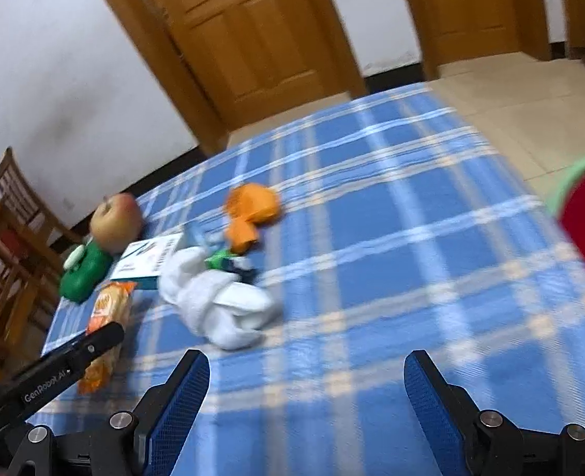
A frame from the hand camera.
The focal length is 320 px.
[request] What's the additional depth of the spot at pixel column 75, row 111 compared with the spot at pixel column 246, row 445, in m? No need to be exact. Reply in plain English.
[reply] The depth gap between the spot at pixel column 246, row 445 and the farther spot at pixel column 75, row 111 is 1.33 m.
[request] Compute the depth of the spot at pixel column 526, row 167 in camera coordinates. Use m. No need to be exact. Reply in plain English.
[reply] Seen from the camera, the spot at pixel column 526, row 167 lies at a depth of 0.89 m.
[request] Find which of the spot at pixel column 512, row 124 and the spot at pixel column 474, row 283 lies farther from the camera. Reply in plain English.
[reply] Of the pair the spot at pixel column 512, row 124 and the spot at pixel column 474, row 283, the one farther out is the spot at pixel column 512, row 124.
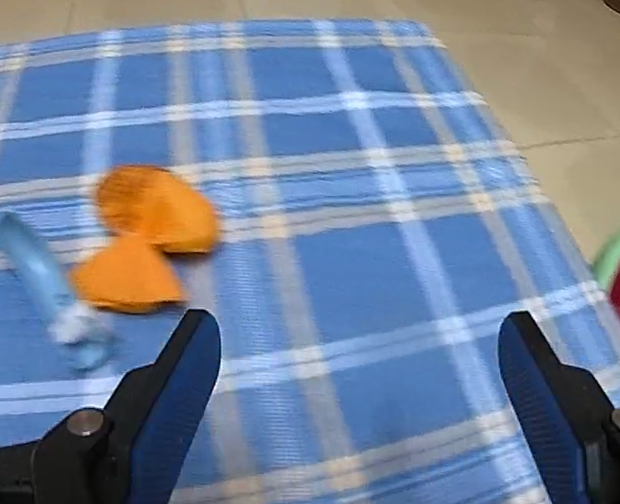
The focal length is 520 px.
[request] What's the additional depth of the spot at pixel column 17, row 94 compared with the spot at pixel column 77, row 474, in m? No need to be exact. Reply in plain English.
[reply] The depth gap between the spot at pixel column 77, row 474 and the farther spot at pixel column 17, row 94 is 0.20 m.
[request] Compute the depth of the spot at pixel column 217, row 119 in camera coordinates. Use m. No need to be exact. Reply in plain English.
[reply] Seen from the camera, the spot at pixel column 217, row 119 lies at a depth of 0.28 m.
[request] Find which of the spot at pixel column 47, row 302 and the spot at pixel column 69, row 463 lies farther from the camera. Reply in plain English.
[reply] Of the pair the spot at pixel column 47, row 302 and the spot at pixel column 69, row 463, the one farther out is the spot at pixel column 47, row 302.
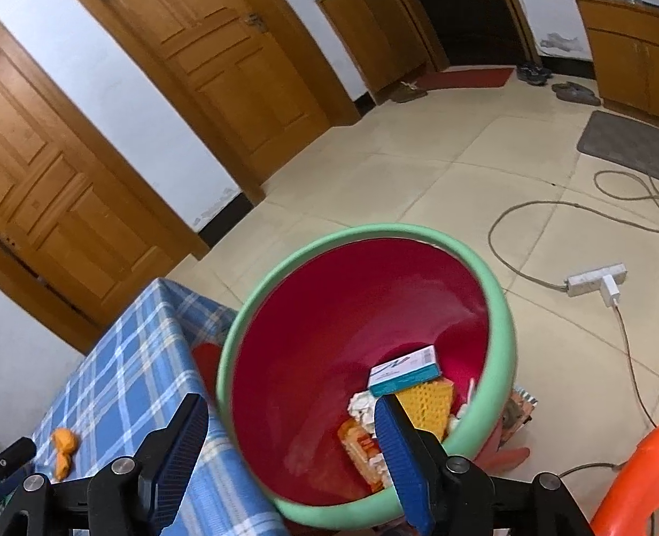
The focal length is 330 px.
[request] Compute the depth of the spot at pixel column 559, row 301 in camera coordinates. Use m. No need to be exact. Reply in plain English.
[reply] Seen from the camera, the spot at pixel column 559, row 301 lies at a depth of 0.67 m.
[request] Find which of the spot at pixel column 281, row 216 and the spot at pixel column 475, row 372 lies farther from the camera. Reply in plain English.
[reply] Of the pair the spot at pixel column 281, row 216 and the spot at pixel column 475, row 372, the one farther out is the spot at pixel column 281, row 216.
